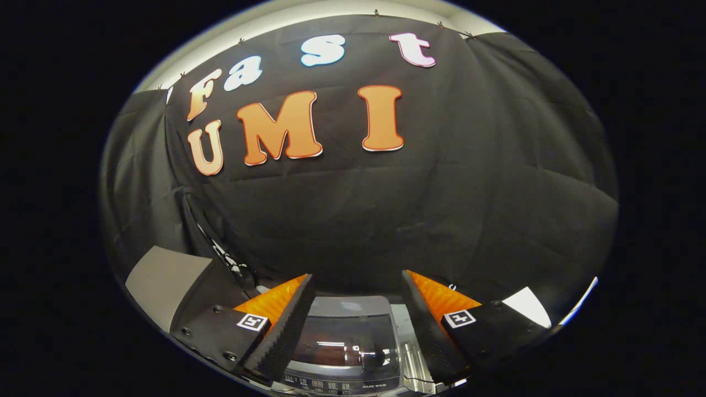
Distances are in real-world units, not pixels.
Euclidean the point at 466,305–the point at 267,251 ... 1130 millimeters
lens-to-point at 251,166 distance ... 703 millimeters
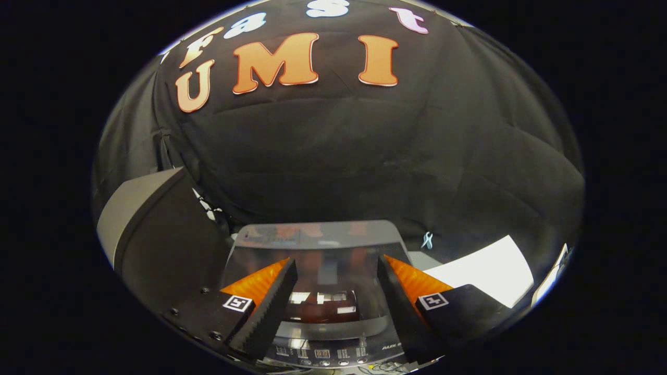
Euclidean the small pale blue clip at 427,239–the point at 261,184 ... 1248 millimeters
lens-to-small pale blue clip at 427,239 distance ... 1127 millimeters
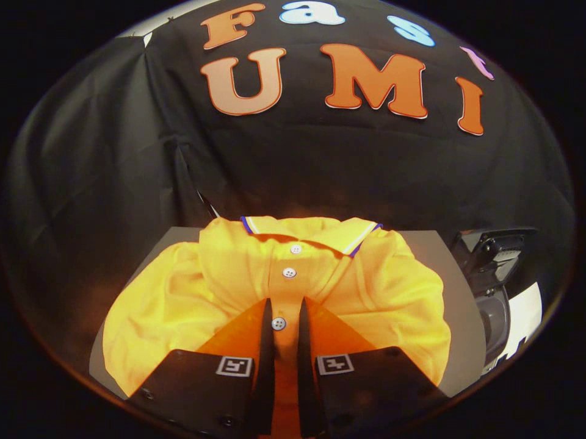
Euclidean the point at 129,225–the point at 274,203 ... 627 millimeters
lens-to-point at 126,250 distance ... 529 millimeters
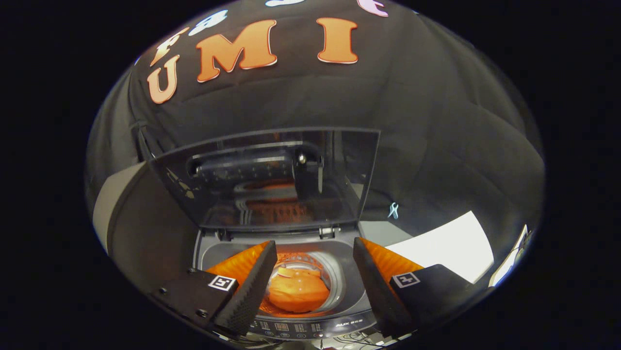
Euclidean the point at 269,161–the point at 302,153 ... 47 millimeters
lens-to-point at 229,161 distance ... 194 millimeters
